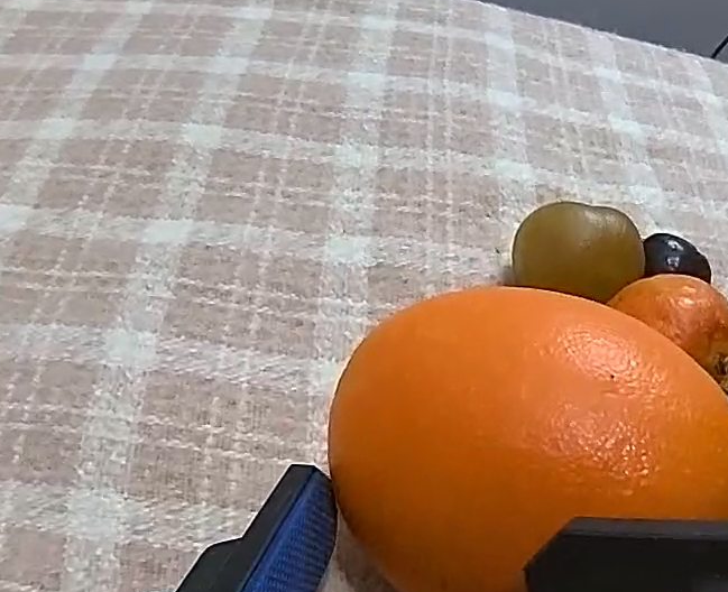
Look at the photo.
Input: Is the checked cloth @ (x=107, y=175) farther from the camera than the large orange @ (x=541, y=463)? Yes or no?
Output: Yes.
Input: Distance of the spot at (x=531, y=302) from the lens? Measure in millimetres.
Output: 108 millimetres.
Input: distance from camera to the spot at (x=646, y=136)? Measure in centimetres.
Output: 23.4 centimetres.
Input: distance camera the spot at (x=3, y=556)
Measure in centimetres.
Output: 11.7 centimetres.
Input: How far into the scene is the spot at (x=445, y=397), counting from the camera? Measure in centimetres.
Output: 9.8 centimetres.
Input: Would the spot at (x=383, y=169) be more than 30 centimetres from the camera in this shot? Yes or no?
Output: No.
